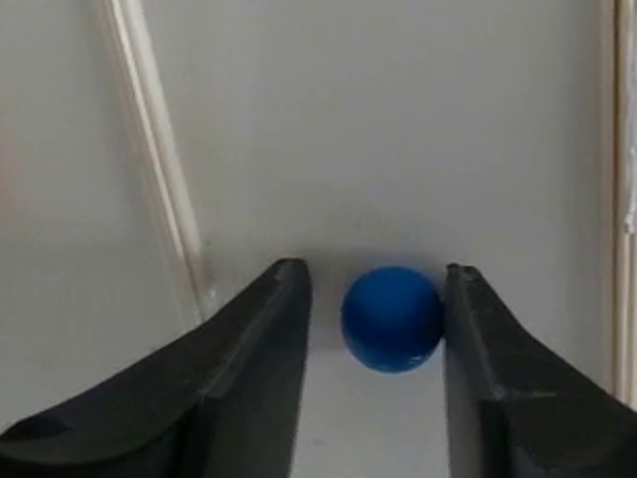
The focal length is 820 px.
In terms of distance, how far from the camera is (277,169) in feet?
0.467

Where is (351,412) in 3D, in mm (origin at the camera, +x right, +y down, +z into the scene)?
(7, 35, 168)

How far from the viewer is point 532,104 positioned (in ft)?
0.427

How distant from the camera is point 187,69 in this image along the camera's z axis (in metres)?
0.135

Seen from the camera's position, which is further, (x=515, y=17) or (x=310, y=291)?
(x=310, y=291)

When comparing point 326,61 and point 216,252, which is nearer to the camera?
point 326,61

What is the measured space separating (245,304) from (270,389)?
0.050 ft

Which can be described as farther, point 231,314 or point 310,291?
point 310,291

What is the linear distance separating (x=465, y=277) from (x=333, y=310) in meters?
0.034

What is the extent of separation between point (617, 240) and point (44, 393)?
11.8cm

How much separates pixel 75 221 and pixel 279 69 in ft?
0.160

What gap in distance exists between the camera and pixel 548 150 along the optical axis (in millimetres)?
134

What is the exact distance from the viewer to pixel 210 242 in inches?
5.96

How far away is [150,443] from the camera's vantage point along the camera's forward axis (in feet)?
0.222

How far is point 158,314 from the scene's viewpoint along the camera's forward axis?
161 millimetres

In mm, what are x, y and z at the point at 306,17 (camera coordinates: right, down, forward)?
(-2, -35, 128)

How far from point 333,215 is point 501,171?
0.100 ft

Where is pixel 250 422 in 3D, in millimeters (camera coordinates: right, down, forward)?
(-8, 21, 95)

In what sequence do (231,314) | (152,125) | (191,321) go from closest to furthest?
(231,314)
(152,125)
(191,321)

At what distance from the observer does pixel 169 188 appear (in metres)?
0.146

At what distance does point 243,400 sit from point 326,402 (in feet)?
0.253

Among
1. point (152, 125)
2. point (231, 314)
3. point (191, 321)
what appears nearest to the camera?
point (231, 314)

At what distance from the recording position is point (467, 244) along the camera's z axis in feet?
0.476
